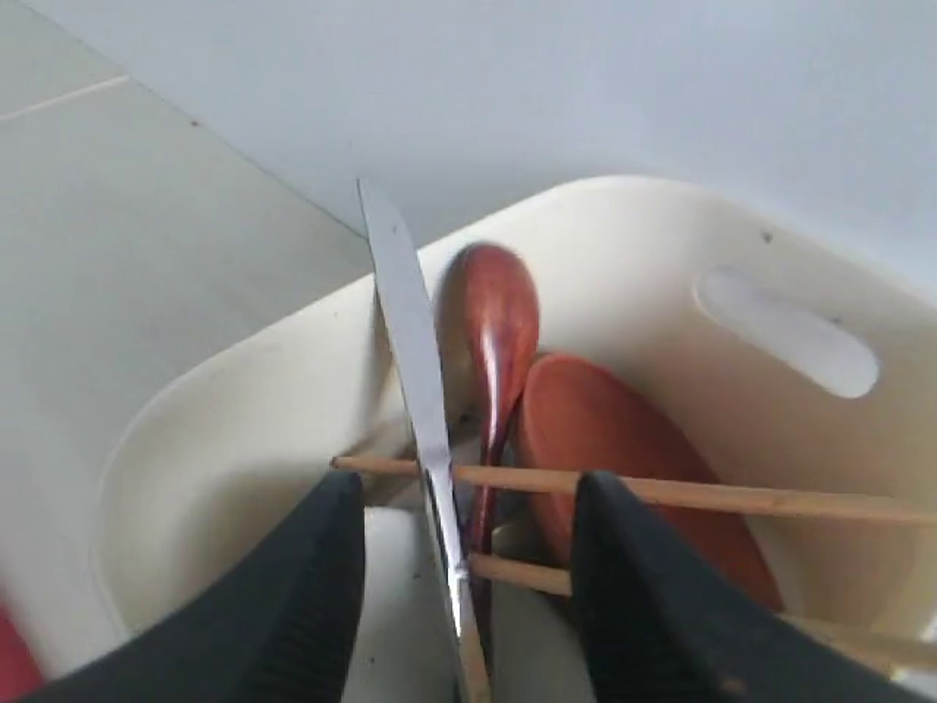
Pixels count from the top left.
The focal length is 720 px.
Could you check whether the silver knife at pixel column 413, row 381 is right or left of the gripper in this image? left
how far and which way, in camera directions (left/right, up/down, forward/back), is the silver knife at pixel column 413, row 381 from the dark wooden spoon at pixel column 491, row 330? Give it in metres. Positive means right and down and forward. (-0.026, 0.017, -0.020)
